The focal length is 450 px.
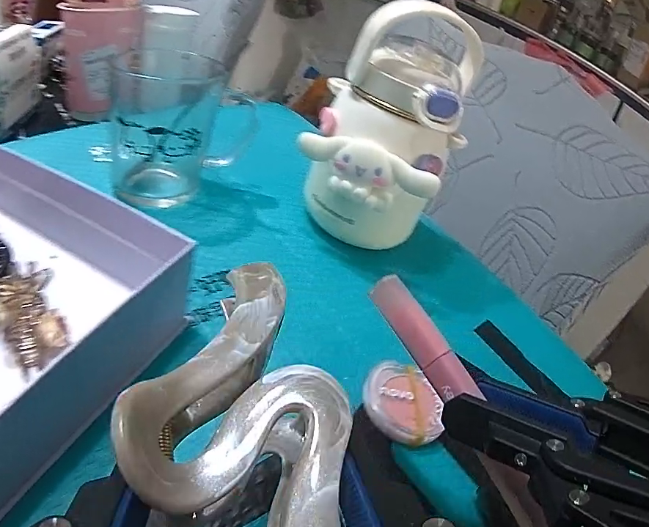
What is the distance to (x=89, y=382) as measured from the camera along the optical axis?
0.552ft

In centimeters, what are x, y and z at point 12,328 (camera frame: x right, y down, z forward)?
(-15.6, 2.9, 18.5)

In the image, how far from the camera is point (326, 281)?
0.32 metres

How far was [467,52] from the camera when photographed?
29.9cm

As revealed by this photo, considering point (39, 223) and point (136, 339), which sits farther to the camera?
point (39, 223)

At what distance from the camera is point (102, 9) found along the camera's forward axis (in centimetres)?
34.9

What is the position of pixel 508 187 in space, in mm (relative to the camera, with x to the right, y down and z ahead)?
(214, -91, 485)

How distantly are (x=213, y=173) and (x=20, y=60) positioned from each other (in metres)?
0.25

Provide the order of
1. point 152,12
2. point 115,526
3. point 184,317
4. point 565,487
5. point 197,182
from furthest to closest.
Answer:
point 152,12, point 197,182, point 184,317, point 565,487, point 115,526

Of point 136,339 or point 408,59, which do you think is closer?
point 136,339

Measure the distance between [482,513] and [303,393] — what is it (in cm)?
17.3

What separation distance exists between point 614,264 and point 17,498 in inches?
20.34

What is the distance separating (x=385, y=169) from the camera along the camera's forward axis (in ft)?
0.96

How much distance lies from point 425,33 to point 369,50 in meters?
0.33

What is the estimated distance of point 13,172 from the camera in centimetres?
24.6

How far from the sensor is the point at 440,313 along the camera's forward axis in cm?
33.4

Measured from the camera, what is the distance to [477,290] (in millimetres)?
373

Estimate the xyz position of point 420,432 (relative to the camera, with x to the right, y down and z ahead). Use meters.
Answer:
(0.055, 0.089, 0.230)

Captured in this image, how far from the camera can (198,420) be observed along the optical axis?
105 mm

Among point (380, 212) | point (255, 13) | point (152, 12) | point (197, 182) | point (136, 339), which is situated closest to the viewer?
point (136, 339)

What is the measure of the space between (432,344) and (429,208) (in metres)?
0.38

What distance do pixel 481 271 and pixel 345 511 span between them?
1.104 ft

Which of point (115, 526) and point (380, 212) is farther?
point (380, 212)
